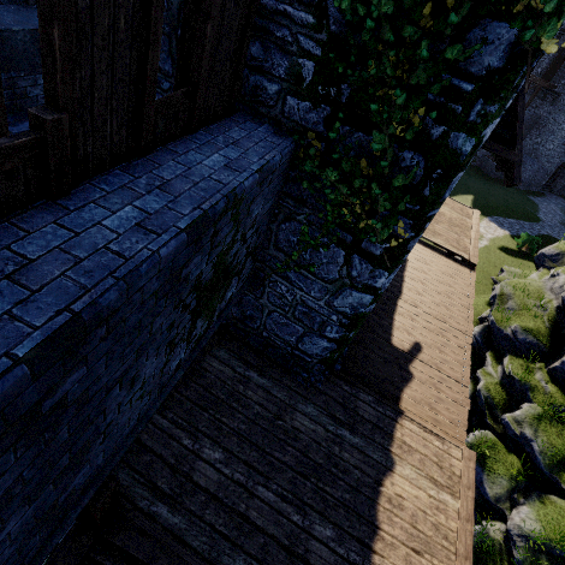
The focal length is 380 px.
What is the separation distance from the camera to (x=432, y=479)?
6651 millimetres

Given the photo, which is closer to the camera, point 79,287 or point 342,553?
point 79,287

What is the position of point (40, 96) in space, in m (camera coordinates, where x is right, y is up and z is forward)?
(-3.76, 2.88, 5.86)

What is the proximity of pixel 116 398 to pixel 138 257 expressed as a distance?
4.52ft

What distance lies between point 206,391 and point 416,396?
443cm

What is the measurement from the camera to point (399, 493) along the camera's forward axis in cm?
626

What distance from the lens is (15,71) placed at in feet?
17.4

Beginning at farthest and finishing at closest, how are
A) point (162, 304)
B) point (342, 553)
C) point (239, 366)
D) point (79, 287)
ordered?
1. point (239, 366)
2. point (342, 553)
3. point (162, 304)
4. point (79, 287)

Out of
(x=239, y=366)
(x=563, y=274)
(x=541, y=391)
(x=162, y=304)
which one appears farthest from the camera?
(x=563, y=274)

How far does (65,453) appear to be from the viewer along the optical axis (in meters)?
2.75

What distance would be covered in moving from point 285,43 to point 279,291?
147 inches

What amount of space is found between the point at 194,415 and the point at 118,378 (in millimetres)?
3349

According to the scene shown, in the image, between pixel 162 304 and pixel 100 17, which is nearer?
pixel 100 17

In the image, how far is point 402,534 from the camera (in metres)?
5.79

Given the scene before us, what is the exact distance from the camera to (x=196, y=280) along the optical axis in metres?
3.83

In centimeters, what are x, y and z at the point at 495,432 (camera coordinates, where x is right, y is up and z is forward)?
(766, -541, 1411)

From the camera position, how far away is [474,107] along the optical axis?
4401 millimetres

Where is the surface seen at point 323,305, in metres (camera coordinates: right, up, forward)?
(0.69, -0.40, 6.59)

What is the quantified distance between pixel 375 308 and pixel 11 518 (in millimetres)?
8609

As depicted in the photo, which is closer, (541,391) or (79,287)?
(79,287)

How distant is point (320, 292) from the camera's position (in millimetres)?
6483

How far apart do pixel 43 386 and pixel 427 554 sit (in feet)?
19.9

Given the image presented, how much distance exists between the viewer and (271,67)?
16.5 ft
